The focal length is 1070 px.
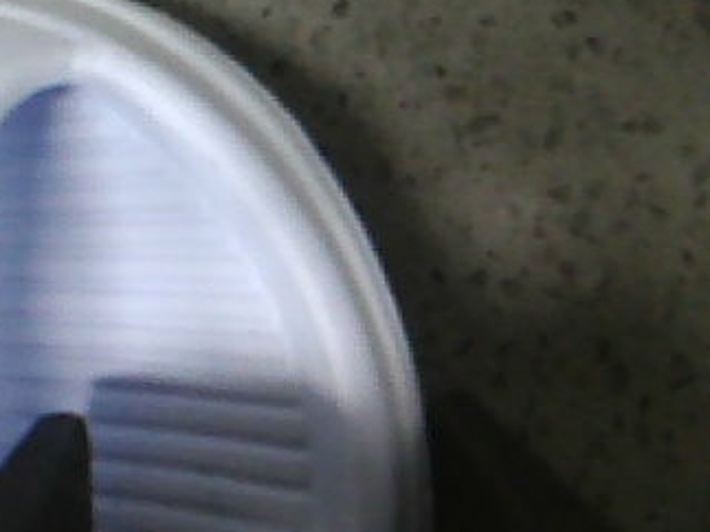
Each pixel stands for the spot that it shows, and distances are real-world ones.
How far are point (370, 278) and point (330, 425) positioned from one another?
16 mm

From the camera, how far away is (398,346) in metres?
0.115

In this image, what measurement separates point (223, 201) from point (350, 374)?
0.024m

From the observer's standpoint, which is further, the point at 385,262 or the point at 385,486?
the point at 385,262

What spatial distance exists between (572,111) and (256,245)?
0.044m

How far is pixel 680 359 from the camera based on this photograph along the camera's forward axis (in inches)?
5.16

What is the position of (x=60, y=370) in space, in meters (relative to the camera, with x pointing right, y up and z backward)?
(-0.035, -0.012, -0.126)

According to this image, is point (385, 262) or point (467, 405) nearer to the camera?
point (467, 405)

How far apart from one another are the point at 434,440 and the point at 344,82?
2.05 inches

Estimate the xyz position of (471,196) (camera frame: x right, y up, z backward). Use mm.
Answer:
(14, 9, -136)

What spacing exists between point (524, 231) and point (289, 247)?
0.112 ft

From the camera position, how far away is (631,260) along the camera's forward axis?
132 millimetres

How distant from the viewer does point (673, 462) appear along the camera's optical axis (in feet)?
0.429

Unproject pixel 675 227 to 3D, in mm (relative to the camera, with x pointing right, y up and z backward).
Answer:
(38, 5, -132)

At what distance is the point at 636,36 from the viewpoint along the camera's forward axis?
0.133 m

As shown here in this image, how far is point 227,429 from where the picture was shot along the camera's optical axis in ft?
0.387

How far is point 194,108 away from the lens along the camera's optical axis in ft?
0.386

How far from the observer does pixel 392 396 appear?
11.2 centimetres

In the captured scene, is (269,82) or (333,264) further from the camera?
(269,82)

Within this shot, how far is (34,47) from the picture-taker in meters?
0.119

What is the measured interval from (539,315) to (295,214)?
0.036 metres
